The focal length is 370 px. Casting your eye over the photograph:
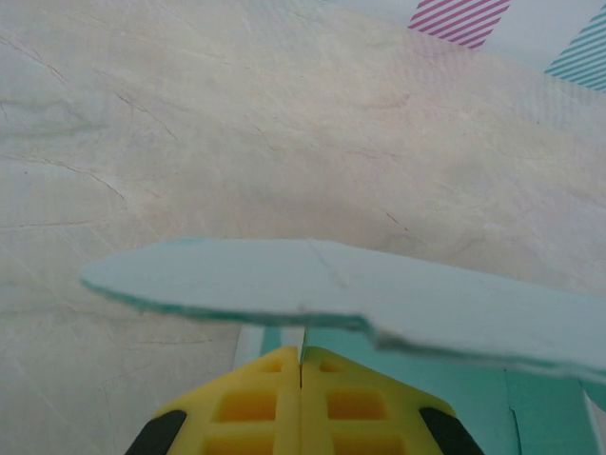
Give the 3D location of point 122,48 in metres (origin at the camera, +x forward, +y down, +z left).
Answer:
(0.262, -0.128, 0.129)

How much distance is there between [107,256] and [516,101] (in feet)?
1.265

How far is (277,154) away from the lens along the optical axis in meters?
0.248

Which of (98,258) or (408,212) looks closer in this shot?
(98,258)

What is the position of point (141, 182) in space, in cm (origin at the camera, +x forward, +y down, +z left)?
(20.9, -2.5, 9.1)

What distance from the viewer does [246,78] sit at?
280mm

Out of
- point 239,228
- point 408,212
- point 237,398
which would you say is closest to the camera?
point 237,398

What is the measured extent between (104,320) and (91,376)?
2.4cm

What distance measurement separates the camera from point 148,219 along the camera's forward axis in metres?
0.198

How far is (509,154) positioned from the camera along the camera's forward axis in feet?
1.044

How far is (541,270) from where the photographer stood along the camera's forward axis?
0.256 meters

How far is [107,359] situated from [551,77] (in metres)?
0.500

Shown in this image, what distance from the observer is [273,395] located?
70 mm

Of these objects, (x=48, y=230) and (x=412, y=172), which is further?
(x=412, y=172)

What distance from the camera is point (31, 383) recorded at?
14.7cm

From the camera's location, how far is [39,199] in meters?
0.188

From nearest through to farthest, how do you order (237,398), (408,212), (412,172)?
1. (237,398)
2. (408,212)
3. (412,172)

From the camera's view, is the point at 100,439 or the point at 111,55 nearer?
the point at 100,439

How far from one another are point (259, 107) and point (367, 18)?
19.5cm

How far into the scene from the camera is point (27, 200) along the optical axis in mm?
186

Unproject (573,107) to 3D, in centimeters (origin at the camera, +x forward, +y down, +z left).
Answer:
(39.5, -12.7, -28.5)

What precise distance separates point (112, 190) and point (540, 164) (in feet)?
1.099

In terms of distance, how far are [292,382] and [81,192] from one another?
0.176 metres
